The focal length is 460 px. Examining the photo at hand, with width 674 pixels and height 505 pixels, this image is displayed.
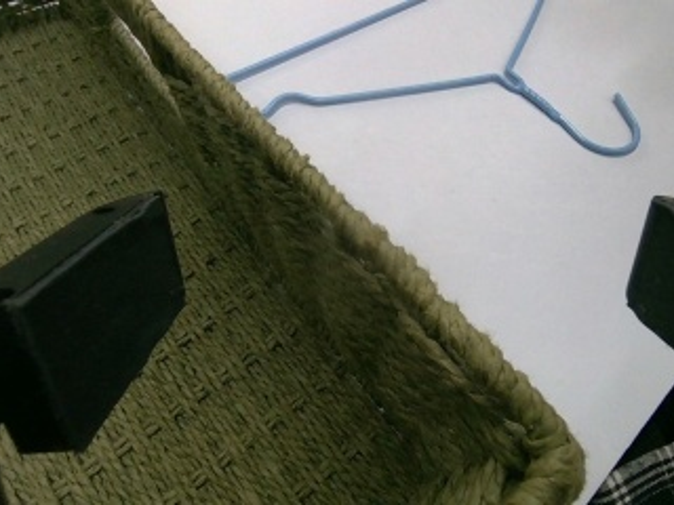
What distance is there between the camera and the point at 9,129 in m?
0.267

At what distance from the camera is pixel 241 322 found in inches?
8.25

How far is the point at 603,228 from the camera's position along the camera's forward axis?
244 millimetres

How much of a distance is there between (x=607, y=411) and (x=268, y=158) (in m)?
0.183

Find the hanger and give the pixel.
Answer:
(506, 78)

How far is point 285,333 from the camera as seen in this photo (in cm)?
20.7

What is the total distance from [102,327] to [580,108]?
320 mm

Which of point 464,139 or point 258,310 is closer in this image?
point 258,310

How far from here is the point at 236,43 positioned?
0.316 metres

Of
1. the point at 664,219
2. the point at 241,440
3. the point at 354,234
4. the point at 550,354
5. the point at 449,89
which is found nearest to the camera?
the point at 664,219

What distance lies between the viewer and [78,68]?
11.62 inches

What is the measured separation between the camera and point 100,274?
70mm

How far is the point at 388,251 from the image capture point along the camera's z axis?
89 mm

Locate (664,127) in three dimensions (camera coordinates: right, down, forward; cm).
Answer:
(22.3, -8.6, 29.0)

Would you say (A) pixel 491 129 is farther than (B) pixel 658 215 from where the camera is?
Yes

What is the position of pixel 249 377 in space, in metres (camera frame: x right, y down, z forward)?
(-0.036, 0.053, 0.196)

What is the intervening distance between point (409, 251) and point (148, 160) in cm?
15.0

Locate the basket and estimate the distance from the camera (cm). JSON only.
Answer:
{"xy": [386, 261], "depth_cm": 8.9}

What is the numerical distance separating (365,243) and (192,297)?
14.4 cm
